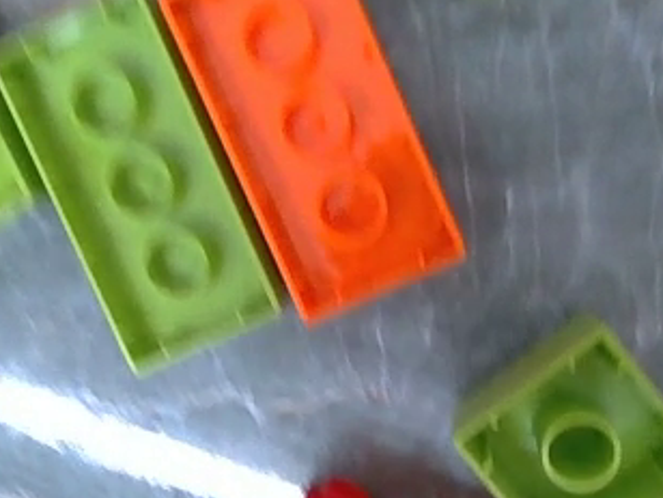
Do you have the small lime brick in sight?
yes
Distance of the point at (x=179, y=63) from the lens? Answer in cm. No need to be exact.
15
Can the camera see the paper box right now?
no
